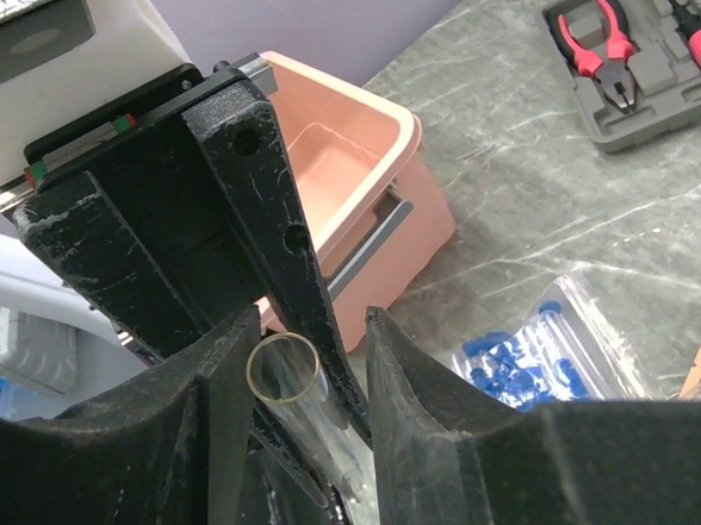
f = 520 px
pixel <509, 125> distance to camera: 51.6 cm
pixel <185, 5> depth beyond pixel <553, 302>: 18.0 cm
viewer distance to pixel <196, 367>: 9.4 cm
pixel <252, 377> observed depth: 12.1 cm
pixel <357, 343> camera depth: 48.2 cm
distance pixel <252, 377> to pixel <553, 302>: 32.2 cm
